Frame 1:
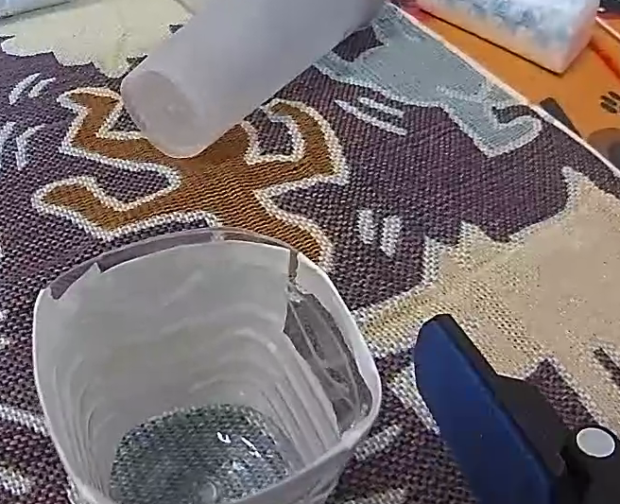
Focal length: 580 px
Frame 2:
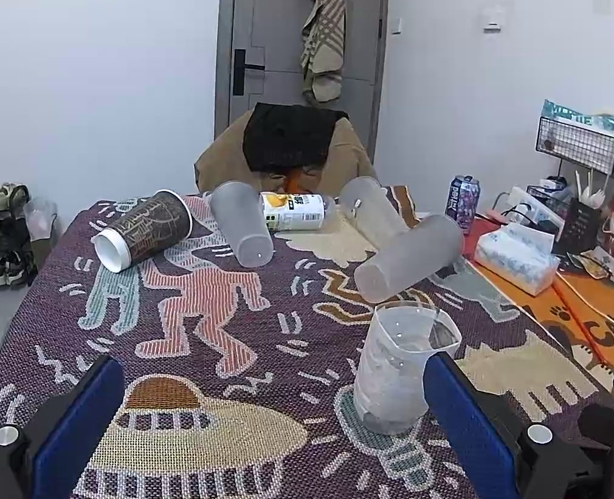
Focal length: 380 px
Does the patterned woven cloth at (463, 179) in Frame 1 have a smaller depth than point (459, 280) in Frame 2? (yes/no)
yes
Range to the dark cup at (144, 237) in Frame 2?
around 19.0 in
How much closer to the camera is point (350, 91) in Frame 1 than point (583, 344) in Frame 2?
2.7 in
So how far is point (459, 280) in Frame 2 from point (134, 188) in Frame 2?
around 67.3 in
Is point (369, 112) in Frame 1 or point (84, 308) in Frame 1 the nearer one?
point (84, 308) in Frame 1
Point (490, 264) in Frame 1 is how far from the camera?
around 10.6 in
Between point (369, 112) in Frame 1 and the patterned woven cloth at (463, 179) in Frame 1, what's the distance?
around 3.0 in
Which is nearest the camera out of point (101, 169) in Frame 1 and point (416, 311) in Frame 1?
point (416, 311) in Frame 1
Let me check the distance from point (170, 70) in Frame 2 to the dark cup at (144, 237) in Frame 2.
around 57.5 in
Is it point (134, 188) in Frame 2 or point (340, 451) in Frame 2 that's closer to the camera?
point (340, 451) in Frame 2
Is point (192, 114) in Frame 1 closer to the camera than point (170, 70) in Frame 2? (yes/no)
yes
